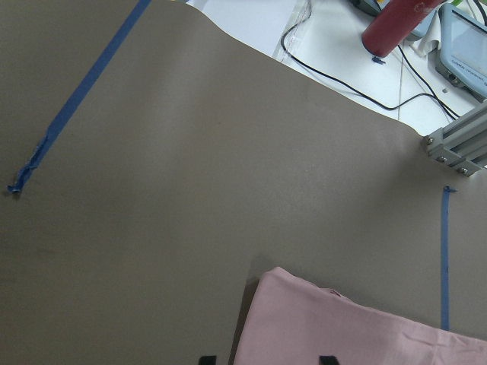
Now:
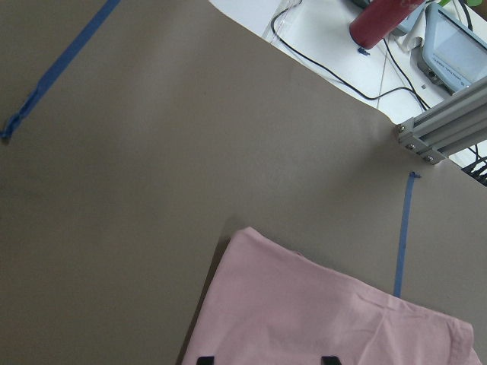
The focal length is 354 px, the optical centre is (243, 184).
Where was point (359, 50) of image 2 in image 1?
[374, 59]
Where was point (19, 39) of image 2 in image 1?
[24, 87]
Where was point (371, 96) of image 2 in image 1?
[391, 105]
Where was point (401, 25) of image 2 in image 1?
[415, 30]
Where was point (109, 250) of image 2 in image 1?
[129, 306]
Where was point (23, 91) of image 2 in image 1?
[30, 141]
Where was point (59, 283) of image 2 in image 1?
[79, 348]
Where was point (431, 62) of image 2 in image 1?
[451, 65]
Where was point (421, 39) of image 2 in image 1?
[438, 42]
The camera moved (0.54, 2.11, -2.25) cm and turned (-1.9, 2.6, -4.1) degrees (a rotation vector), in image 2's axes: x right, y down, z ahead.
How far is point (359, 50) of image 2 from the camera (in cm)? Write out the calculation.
Match in image 1: (374, 59)
Lens distortion: small
Without the rotation = (374, 59) rotated by (1.9, -2.6, 4.1) degrees = (366, 57)
Disparity in x = 366 - 359 = 7 px, too small to triangulate
Depth by eye ≈ 67.5 cm
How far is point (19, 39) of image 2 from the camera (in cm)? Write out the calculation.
Match in image 1: (24, 87)
Lens distortion: small
Without the rotation = (24, 87) rotated by (1.9, -2.6, 4.1) degrees = (7, 54)
Disparity in y = 54 - 39 = 15 px
Pixels from centre = 54 - 184 = -130 px
Depth = (focal length · move down - pixels from centre · move ahead) / disparity = (354 · 2.11 - (-130) · (-2.25)) / 15 = (746.94 - 292.5) / 15 = 454.44 / 15 = 30.3 cm
